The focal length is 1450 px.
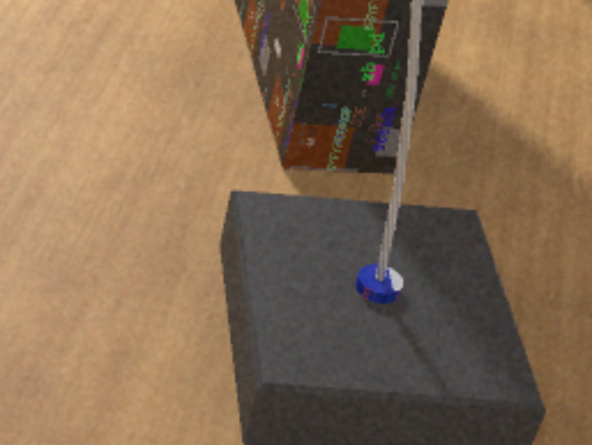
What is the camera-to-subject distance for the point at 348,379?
1.698 ft

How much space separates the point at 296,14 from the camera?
65.6 cm

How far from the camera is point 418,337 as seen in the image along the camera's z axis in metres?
0.543

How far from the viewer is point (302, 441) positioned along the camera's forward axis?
52.5 centimetres

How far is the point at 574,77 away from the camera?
784 mm

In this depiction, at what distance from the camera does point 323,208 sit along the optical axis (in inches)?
23.44

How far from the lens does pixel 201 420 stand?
1.746 feet

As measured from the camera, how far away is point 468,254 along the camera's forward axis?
0.589 meters
